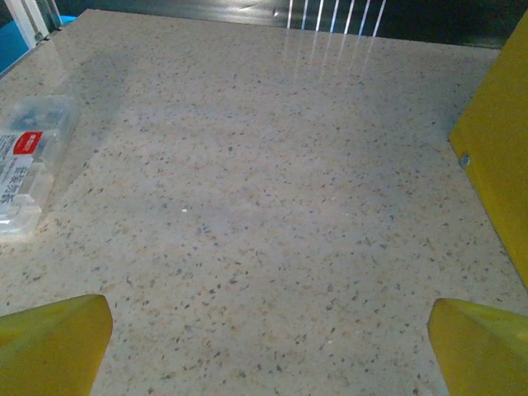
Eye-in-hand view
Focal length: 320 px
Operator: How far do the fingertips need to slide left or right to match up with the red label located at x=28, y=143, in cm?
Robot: Something like 16.2 centimetres to the left.
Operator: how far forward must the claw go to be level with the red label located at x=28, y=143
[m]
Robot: Something like 0.136 metres.
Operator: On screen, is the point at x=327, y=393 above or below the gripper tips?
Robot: The point at x=327, y=393 appears below the gripper tips in the shot.
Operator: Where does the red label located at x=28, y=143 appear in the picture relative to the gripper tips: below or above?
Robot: The red label located at x=28, y=143 appears above the gripper tips in the picture.
